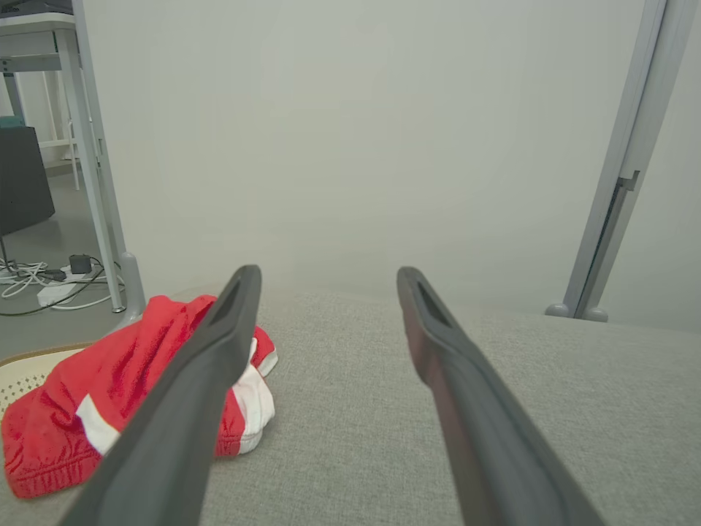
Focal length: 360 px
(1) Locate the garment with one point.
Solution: column 93, row 395
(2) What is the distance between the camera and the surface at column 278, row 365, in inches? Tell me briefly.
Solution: The camera is 12.7 inches from the surface at column 278, row 365.
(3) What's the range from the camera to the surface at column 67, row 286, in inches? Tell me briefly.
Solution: 44.6 inches, roughly.
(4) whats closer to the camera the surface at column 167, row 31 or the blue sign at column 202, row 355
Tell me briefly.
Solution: I can't tell, because I don't see any blue sign.
